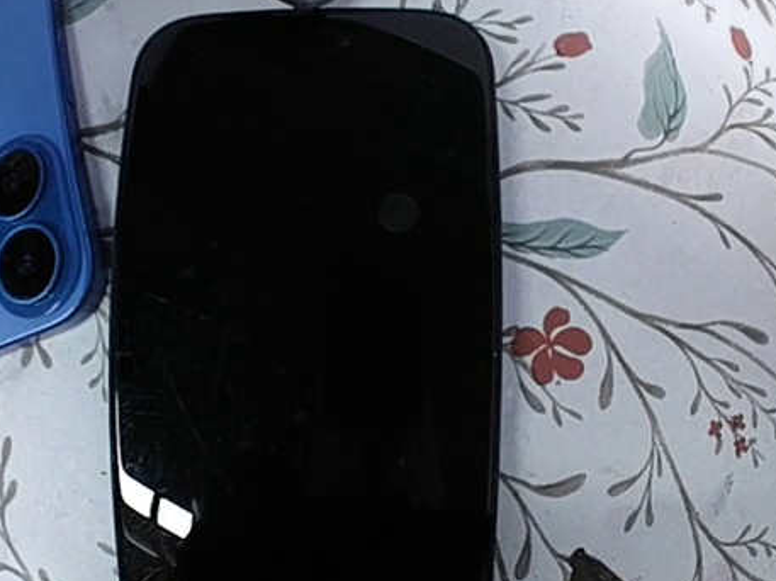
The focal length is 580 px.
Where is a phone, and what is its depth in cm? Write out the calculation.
Pixel: (308, 255)
Edge pixels: (112, 361), (498, 361)
Size in pixels = 498 - 112 = 386 px
Real size: about 7.2 cm
Distance from the camera = focal length * real size / size in pixels = 580 * 7.2 / 386 = 10.8 cm
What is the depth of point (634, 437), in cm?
10.6
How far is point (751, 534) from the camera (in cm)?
10.4
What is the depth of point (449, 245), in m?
0.10
